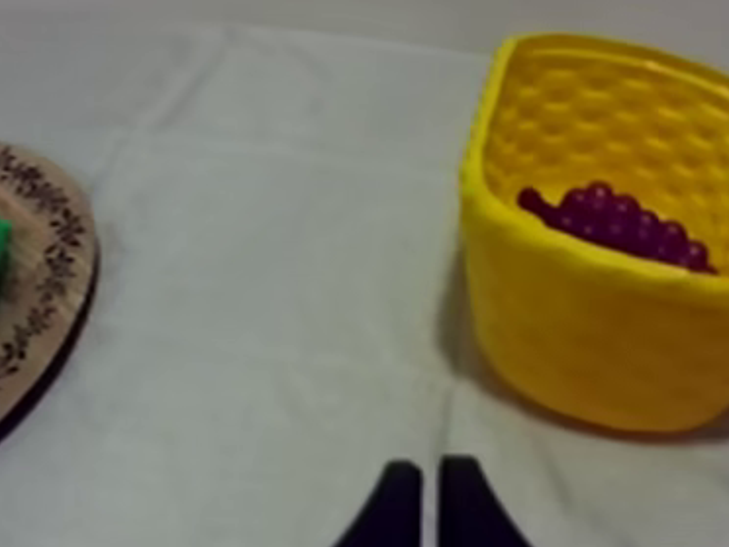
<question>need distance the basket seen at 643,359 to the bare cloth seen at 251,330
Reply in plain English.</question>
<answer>Estimated: 18.6 cm.</answer>
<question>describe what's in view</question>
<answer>A yellow basket holding a purple bunch of toy-looking grapes sits on a whitish cloth, with part of a round wooden board carrying something green at the left and dark gripper tips at the bottom.</answer>
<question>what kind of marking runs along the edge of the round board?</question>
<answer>a dark floral or leafy pattern</answer>
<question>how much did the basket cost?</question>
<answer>can't tell from the photo</answer>
